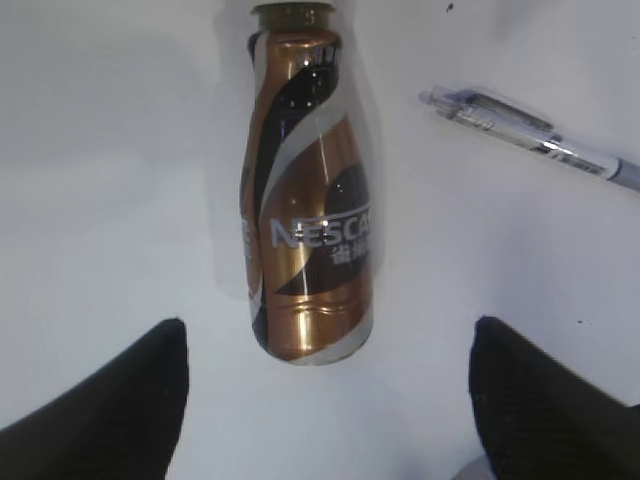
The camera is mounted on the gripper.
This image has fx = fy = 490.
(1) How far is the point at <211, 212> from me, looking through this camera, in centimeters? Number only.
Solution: 24.8
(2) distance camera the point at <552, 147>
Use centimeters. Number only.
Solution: 23.1
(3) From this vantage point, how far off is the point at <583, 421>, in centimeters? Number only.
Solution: 7.6
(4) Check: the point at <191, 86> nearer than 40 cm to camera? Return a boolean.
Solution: True
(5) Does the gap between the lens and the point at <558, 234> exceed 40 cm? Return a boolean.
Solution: False
